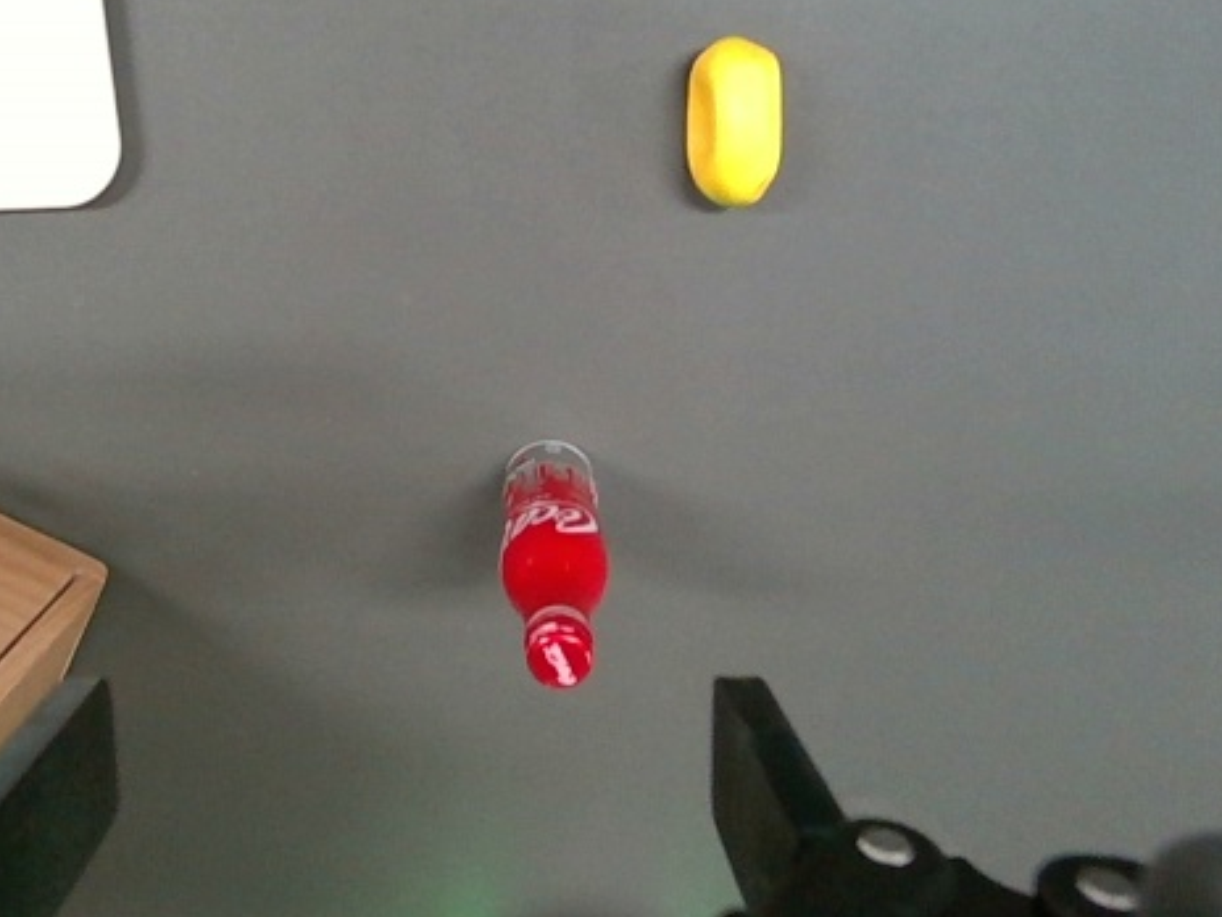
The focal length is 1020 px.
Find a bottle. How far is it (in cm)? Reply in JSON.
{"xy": [554, 565], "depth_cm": 45.8}
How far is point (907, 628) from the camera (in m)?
0.607
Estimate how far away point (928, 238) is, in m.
0.547
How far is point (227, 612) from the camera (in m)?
0.622
